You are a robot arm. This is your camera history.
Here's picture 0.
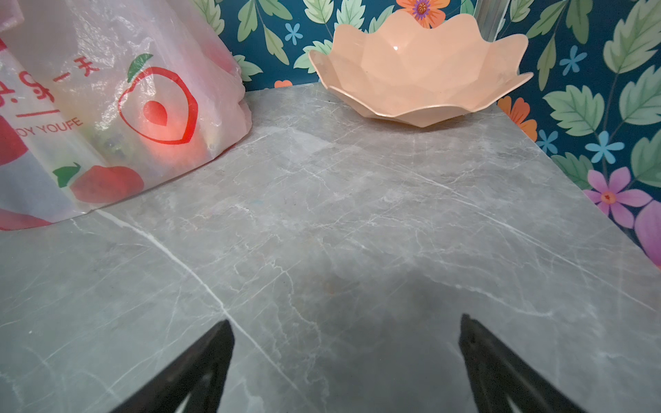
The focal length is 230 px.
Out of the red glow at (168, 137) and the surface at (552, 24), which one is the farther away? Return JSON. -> {"value": "surface at (552, 24)"}
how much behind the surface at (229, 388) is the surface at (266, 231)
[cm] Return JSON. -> {"value_cm": 6.9}
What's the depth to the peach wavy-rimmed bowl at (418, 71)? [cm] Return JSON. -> {"value_cm": 35.3}
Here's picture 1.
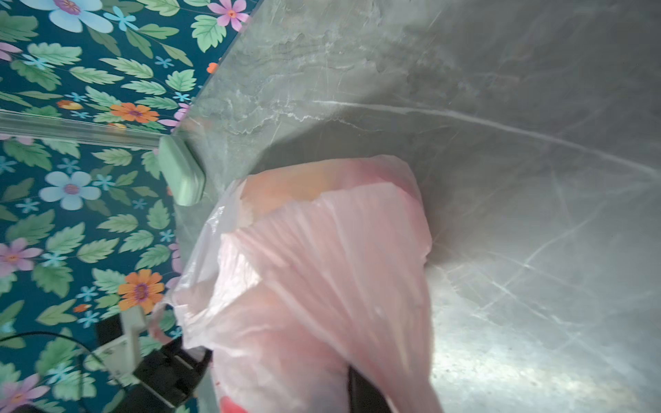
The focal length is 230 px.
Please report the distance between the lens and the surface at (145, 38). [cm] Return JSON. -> {"value_cm": 38.9}
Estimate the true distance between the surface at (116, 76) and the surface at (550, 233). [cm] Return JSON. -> {"value_cm": 69.0}
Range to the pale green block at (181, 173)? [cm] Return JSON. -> {"value_cm": 45.3}
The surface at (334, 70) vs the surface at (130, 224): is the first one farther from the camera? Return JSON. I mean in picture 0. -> {"value": true}
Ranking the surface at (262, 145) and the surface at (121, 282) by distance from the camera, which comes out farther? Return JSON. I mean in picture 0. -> {"value": "surface at (262, 145)"}
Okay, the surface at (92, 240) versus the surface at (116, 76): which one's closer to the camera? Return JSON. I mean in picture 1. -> {"value": "surface at (116, 76)"}
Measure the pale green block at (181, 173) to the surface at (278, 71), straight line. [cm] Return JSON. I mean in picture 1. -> {"value_cm": 29.3}
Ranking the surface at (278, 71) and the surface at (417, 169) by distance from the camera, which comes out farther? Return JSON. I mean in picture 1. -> {"value": "surface at (278, 71)"}
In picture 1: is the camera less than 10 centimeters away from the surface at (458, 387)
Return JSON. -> {"value": false}
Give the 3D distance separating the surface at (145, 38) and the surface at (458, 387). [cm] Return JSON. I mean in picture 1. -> {"value_cm": 61.5}
